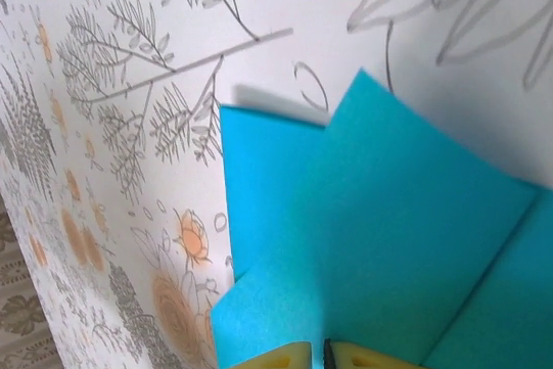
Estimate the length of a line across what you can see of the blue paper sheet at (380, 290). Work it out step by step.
Actual size ≈ 4.0 cm
Opposite edges: (281, 223), (442, 332)
Size in the image = sqrt((442 - 281)^2 + (332 - 223)^2) = 194 px
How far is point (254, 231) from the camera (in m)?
0.102
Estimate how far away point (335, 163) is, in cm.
7.4
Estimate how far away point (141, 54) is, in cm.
12.1
